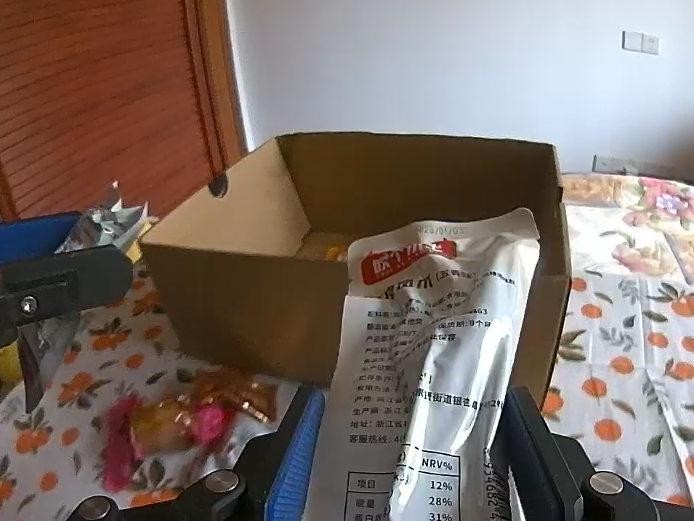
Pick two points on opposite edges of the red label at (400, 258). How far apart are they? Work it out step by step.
True size ≈ 3.5 cm
Opposite edges: (361, 272), (454, 241)
Size in the image = √((454 − 361)² + (272 − 241)²) = 98 px
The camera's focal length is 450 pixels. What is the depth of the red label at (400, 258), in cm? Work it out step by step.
Distance from the camera = focal length × true size ÷ size in the image = 450 × 3.5 ÷ 98 = 16.1 cm
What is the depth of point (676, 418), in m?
0.28
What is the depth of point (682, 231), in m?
1.02
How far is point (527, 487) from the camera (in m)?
0.08
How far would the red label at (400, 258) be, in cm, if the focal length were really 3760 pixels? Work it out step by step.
Distance from the camera = focal length × true size ÷ size in the image = 3760 × 3.5 ÷ 98 = 134.3 cm
